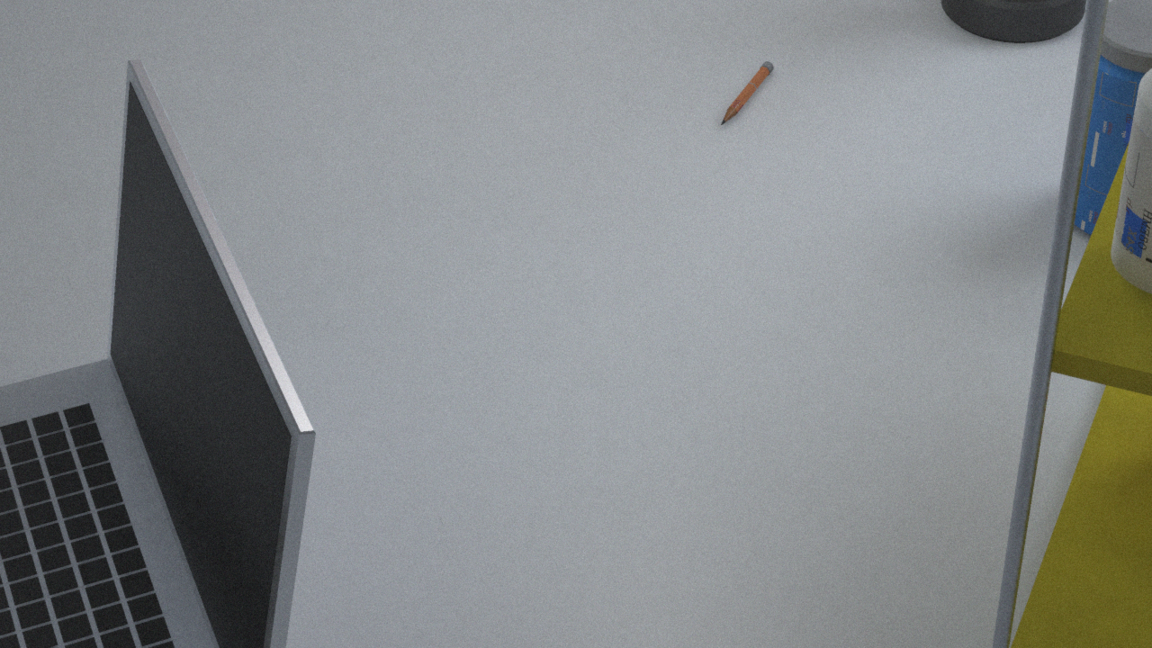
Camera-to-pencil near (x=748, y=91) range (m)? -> 1.56 meters
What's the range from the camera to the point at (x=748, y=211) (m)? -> 1.46 meters
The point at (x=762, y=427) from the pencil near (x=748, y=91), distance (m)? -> 0.35 meters
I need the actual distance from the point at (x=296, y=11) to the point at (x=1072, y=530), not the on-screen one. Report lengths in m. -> 0.77 meters
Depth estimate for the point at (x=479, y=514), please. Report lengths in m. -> 1.23 meters
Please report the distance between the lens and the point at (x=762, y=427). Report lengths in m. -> 1.29 meters
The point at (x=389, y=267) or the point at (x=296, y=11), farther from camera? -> The point at (x=296, y=11)
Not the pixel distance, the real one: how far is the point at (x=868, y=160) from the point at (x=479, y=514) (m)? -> 0.43 meters
